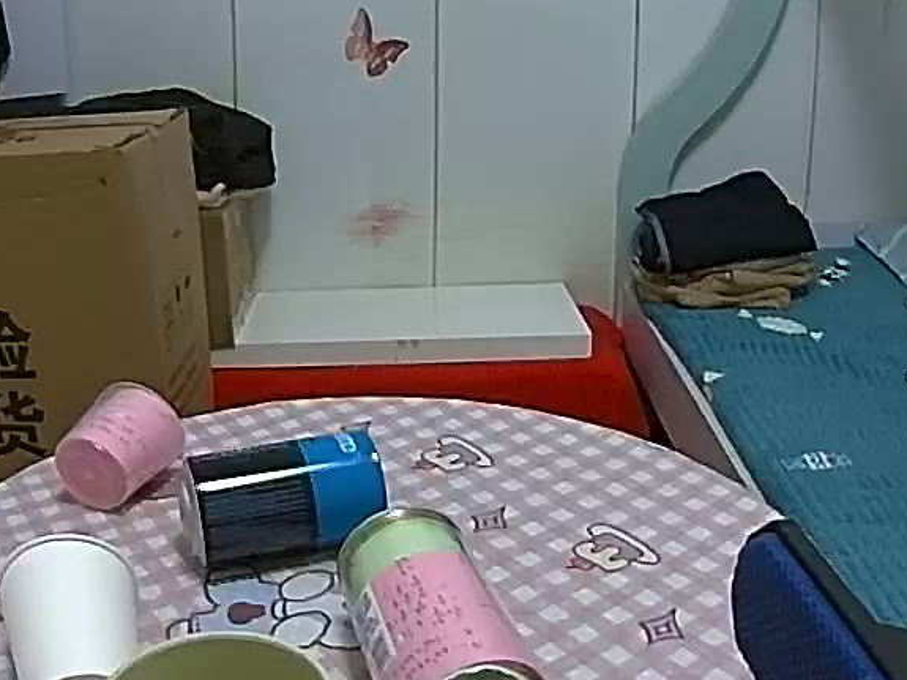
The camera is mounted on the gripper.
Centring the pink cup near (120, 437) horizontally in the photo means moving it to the right.
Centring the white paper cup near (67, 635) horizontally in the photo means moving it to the right.
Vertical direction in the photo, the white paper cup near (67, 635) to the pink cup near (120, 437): up.
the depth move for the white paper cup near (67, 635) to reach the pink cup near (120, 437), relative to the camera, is farther
